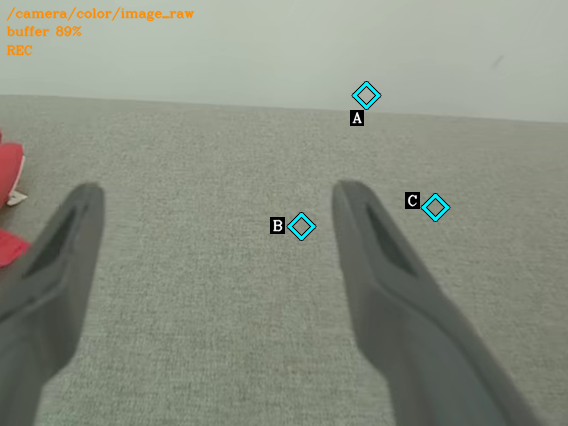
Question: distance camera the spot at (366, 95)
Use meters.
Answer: 0.637

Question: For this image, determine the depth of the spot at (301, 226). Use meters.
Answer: 0.307

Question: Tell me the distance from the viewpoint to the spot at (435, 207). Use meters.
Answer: 0.335

